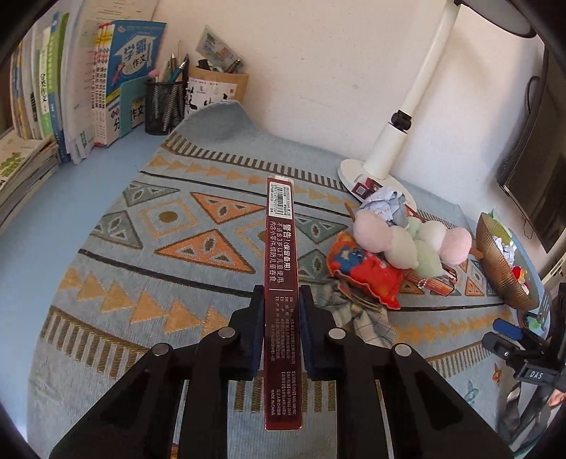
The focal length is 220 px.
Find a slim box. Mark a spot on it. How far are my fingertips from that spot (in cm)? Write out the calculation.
Where the fingertips would meet: at (280, 292), depth ≈ 13.1 cm
Slim box: at (282, 300), depth ≈ 10.8 cm
Ahead = object depth − fingertip depth = 10.8 − 13.1 = -2.3 cm
Right of the fingertips ≈ 0.1 cm
Down from the fingertips ≈ -0.1 cm
Total distance = √(ahead² + right² + down²) = √((-2.3)² + 0.1² + (-0.1)²) = 2.3 cm
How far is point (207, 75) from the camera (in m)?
0.23
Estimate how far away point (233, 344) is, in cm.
7.3
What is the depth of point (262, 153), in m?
0.33
